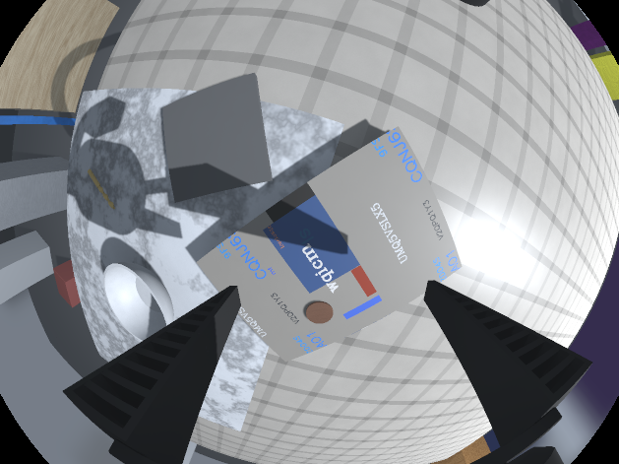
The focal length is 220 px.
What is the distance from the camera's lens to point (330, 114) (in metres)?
0.138

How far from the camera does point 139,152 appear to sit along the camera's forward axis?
0.148m

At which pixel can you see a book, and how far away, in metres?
(339,249), 0.146 metres

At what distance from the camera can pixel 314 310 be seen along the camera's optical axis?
6.20 inches

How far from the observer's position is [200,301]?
0.602 ft

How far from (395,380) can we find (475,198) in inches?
8.60

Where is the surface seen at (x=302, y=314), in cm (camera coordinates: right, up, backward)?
(-0.5, -6.4, -16.1)

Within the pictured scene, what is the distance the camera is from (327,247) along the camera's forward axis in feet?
0.479

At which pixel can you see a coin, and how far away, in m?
(319, 312), 0.158 m

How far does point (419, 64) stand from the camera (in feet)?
0.397

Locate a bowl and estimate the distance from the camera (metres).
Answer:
(137, 298), 0.183 metres

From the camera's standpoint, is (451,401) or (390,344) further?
(451,401)

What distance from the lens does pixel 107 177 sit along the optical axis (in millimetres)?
155

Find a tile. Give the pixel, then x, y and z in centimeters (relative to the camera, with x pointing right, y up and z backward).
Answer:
[216,139], at (-6.7, 6.7, -13.8)

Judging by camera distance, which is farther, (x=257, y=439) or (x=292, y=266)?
(x=257, y=439)

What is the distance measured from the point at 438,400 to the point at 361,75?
419 millimetres

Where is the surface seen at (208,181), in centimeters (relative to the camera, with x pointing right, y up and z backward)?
(-7.5, 3.7, -14.7)

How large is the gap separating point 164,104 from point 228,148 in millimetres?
84

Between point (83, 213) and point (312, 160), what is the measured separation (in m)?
0.289

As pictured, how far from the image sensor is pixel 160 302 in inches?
5.77

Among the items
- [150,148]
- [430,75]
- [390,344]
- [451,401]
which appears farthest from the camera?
[451,401]
